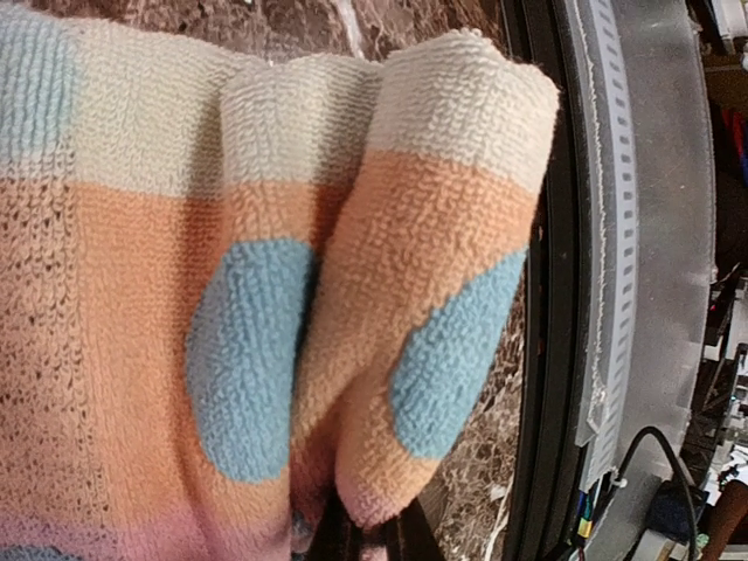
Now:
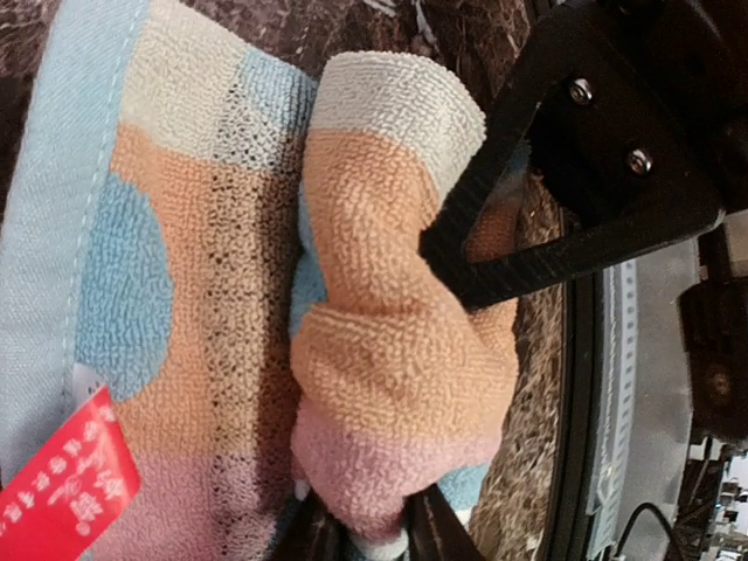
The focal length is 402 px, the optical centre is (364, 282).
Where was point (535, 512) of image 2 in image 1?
[499, 458]
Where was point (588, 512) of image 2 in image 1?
[578, 443]
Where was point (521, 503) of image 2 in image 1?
[475, 452]
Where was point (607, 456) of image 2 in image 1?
[600, 378]
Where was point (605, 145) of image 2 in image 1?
out of view
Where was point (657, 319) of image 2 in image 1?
[663, 207]
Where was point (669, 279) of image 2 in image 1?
[677, 161]
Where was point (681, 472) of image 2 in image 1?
[696, 373]
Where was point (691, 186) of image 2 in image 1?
out of view
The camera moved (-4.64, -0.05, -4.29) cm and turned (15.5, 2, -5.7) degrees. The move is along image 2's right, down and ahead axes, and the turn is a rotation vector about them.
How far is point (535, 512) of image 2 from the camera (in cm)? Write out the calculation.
Match in image 1: (499, 458)
Lens distortion: too large to triangulate
Depth ≈ 17.3 cm
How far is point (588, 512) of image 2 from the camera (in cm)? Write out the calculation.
Match in image 1: (578, 443)
Lens distortion: too large to triangulate
Depth ≈ 21.1 cm
